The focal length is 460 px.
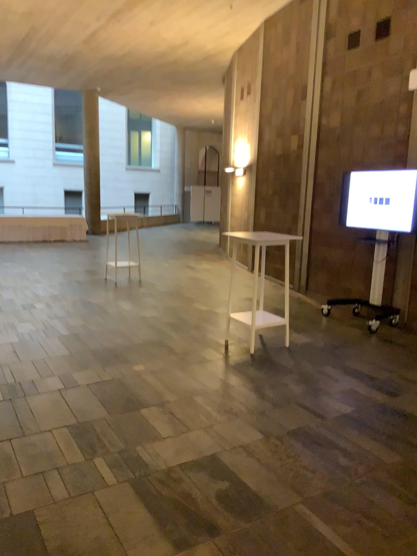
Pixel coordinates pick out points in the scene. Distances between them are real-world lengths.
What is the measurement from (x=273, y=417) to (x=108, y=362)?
5.43 feet

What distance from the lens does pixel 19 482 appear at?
2.47 meters

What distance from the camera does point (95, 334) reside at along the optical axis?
16.0 feet

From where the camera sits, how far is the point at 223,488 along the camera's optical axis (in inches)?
96.9

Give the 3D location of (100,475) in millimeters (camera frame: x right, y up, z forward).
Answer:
(-597, -1128, 2537)

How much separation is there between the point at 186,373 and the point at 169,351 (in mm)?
540

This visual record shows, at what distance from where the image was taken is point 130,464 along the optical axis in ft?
8.67

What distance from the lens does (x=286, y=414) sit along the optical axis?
3.30m

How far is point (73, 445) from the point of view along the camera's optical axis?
9.25 ft

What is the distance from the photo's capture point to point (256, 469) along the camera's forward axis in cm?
264

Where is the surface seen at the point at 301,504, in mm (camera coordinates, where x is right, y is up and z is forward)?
(487, -1200, 2369)

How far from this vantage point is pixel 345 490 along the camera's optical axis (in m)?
2.47

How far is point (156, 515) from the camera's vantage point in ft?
7.38

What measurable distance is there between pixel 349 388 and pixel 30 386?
256cm

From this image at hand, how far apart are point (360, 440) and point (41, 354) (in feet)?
9.47

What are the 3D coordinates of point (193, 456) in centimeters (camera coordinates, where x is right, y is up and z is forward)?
(-9, -110, 275)

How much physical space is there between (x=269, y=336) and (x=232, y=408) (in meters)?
1.55
